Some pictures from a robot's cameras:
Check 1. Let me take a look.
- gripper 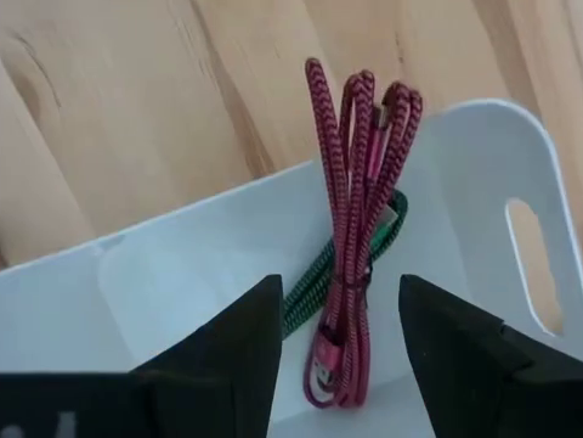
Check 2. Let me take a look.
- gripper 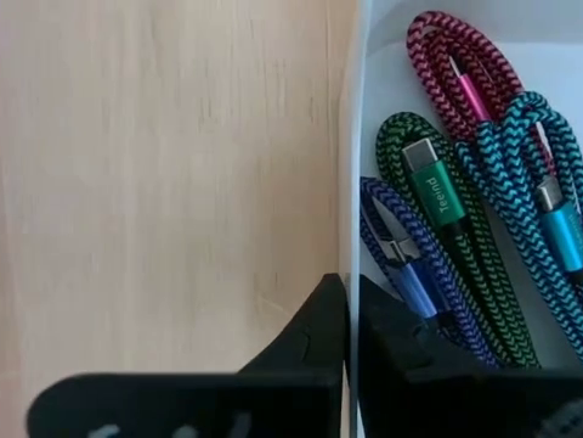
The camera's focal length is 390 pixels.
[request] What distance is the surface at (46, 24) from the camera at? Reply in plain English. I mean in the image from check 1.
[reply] It's about 183 mm away.
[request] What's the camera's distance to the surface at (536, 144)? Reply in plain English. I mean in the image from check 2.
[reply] Maybe 112 mm.
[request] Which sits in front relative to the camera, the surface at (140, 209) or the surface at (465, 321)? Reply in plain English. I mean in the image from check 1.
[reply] The surface at (465, 321), it seems.
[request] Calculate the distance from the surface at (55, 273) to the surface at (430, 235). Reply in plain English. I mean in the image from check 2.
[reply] Straight line: 123 mm.
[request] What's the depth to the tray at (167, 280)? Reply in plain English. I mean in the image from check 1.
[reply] The depth is 202 mm.
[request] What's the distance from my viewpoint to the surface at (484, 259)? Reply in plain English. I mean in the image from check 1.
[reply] It's 204 mm away.
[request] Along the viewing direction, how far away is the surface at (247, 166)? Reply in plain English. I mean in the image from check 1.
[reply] Around 194 mm.
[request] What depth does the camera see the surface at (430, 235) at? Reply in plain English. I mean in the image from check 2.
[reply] It's about 122 mm away.
